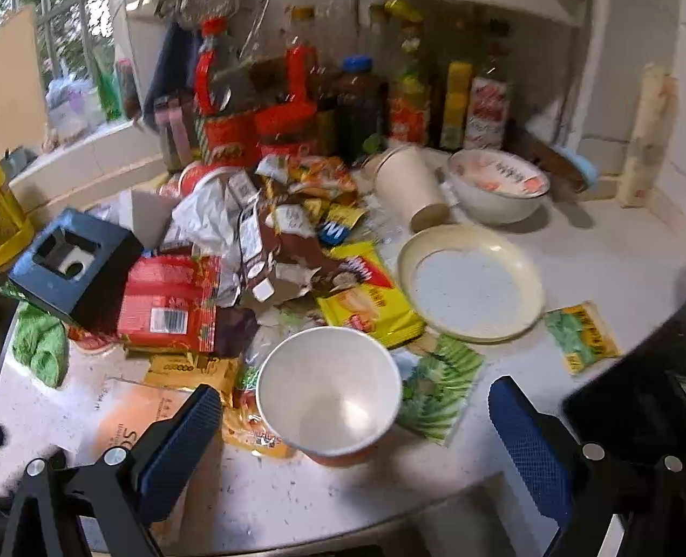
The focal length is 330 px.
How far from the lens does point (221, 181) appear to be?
12.62 inches

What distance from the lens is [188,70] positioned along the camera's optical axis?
1.361 feet

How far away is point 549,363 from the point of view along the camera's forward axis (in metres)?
0.247

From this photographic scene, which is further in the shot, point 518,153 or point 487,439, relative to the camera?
point 518,153

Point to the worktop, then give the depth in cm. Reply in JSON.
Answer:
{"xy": [331, 501], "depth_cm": 18.6}

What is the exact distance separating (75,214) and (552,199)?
618 mm

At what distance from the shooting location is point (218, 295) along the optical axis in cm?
25.5

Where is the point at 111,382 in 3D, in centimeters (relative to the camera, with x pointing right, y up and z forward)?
(-17.9, -7.8, 20.2)

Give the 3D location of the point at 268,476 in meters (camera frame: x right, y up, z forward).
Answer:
(-0.054, -0.138, 0.199)

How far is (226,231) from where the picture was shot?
0.951 feet

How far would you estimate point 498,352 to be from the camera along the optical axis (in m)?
0.259

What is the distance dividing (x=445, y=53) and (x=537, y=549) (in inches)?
23.05

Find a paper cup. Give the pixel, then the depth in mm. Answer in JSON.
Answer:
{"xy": [329, 394], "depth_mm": 236}

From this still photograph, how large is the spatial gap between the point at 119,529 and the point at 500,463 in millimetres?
237

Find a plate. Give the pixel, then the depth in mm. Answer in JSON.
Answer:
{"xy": [471, 283], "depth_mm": 317}

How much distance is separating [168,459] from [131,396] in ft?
0.543

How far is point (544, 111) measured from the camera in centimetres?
40.9

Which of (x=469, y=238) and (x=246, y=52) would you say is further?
(x=246, y=52)

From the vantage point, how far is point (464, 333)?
0.261 meters

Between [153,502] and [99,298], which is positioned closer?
[153,502]
